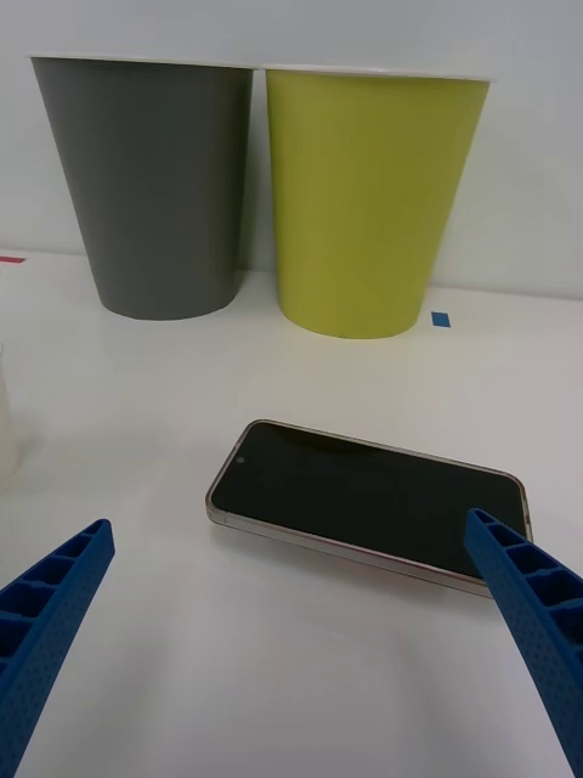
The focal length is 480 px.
**Is the light green bin located at <372, 201> small enough across to fit a 40 centimeters opening?
[A] No
[B] Yes**
[B]

**distance camera the light green bin located at <372, 201>
[A] 65 centimeters
[B] 40 centimeters**
[B]

**closer to camera: the gray bin located at <152, 182> or the black phone?
[A] the black phone
[B] the gray bin**
[A]

**How long would a straight line from the black phone located at <372, 488> to the light green bin located at <372, 201> be?
[A] 37 centimeters
[B] 18 centimeters
[C] 26 centimeters**
[C]

